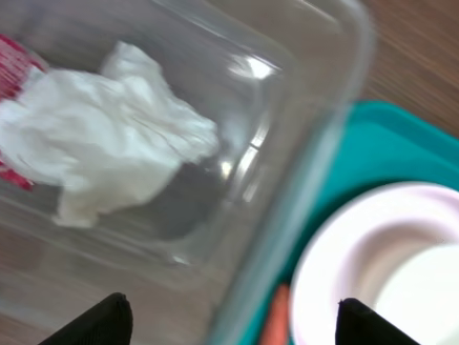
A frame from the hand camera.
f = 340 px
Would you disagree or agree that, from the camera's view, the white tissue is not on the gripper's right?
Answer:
agree
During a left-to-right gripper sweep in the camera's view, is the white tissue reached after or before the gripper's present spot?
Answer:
before
